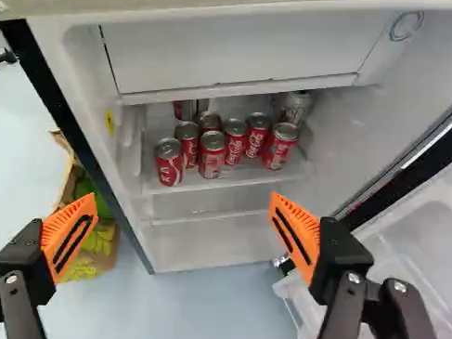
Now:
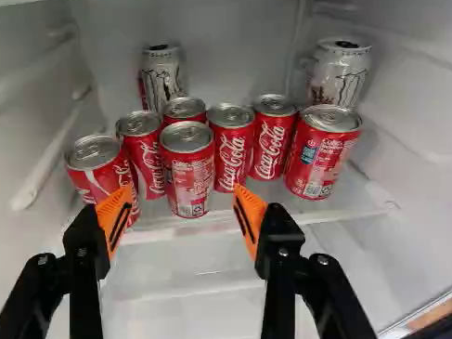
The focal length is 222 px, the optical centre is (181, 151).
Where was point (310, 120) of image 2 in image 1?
[275, 132]
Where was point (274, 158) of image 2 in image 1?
[256, 148]
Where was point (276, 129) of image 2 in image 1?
[258, 135]
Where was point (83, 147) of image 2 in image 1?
[163, 145]
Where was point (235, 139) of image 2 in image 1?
[237, 141]
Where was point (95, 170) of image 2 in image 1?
[173, 159]
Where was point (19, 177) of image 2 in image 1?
[134, 161]
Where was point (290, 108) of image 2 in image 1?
[267, 122]
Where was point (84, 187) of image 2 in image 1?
[165, 166]
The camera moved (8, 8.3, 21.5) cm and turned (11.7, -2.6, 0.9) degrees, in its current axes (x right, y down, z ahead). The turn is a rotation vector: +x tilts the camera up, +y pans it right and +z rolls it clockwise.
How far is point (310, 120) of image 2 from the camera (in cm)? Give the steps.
Match in image 1: (275, 132)
Lens distortion: small
With the camera's turn undone = (275, 132) rotated by (-11.7, 2.6, -0.9) degrees = (287, 176)
Shift in y = 176 - 120 = 56 px
Pixels from centre = 176 - 151 = 25 px
Depth = (focal length × move down - pixels from centre × move ahead) / shift = (222 × 8.3 - 25 × 21.5) / 56 = (1842.6 - 537.5) / 56 = 1305.1 / 56 = 23.3 cm
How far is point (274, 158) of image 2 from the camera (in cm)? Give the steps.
Match in image 1: (256, 148)
Lens distortion: small
With the camera's turn undone = (256, 148) rotated by (-11.7, 2.6, -0.9) degrees = (269, 193)
Shift in y = 193 - 158 = 35 px
Pixels from centre = 193 - 151 = 42 px
Depth = (focal length × move down - pixels from centre × move ahead) / shift = (222 × 8.3 - 42 × 21.5) / 35 = (1842.6 - 903) / 35 = 939.6 / 35 = 26.8 cm
